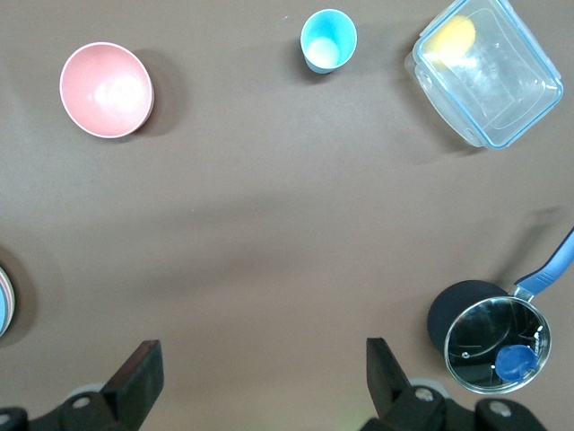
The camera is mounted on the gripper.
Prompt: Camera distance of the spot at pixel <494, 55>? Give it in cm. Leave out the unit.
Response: 50.3

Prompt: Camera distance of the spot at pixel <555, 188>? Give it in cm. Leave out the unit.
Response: 58.7

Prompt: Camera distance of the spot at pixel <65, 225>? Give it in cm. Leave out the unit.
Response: 60.0

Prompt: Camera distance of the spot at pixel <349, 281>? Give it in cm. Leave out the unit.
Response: 61.8

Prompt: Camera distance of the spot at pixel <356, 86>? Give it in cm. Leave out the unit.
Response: 55.9

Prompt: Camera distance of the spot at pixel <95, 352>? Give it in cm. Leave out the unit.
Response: 64.4

